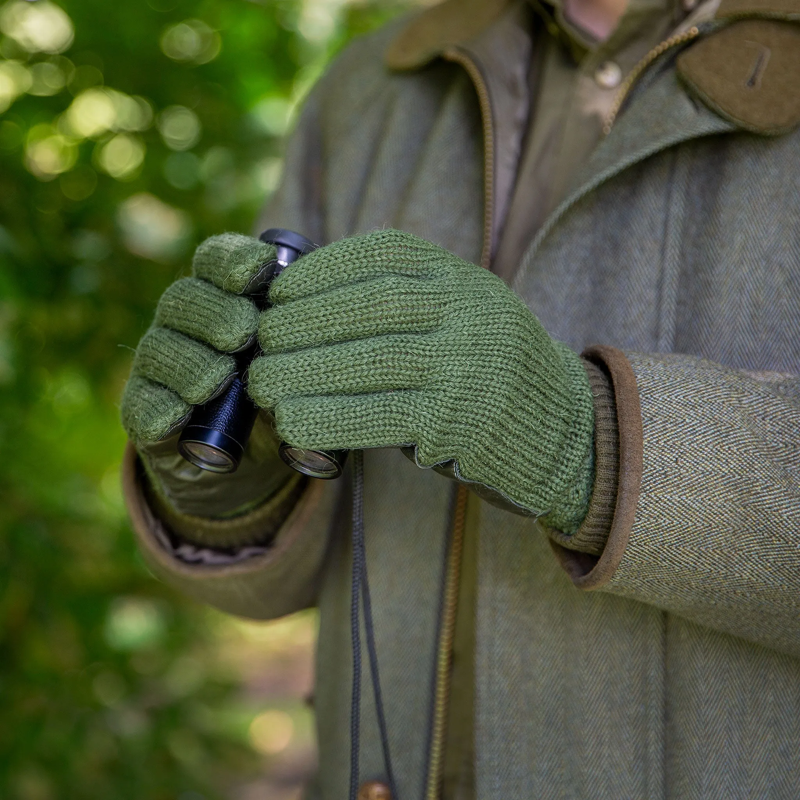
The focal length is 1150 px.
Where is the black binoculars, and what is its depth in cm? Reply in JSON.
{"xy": [235, 406], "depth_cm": 54.2}
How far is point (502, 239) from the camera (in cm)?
68.1
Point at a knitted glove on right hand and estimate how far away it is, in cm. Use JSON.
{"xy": [428, 371], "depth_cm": 52.7}
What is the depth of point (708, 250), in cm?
61.7
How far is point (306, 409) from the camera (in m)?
0.514
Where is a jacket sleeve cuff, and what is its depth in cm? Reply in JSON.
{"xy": [608, 480], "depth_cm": 55.6}
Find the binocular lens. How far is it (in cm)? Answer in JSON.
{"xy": [313, 461], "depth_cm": 53.7}
